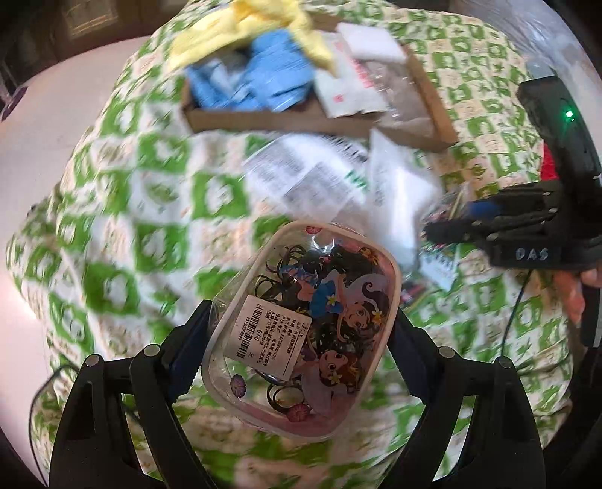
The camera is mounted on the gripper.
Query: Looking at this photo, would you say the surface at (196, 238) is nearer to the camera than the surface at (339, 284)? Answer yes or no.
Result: no
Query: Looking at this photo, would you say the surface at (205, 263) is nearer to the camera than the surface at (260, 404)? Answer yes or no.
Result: no
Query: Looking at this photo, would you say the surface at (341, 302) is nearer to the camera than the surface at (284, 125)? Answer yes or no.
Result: yes
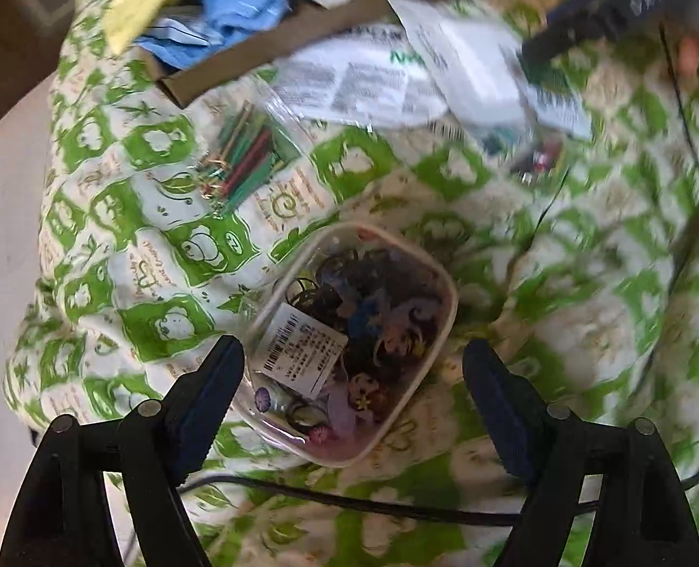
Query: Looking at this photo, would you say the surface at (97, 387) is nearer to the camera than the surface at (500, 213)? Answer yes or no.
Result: yes
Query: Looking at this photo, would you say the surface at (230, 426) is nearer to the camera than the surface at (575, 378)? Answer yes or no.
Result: no
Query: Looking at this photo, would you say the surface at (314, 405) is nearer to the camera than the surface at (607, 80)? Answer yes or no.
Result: yes
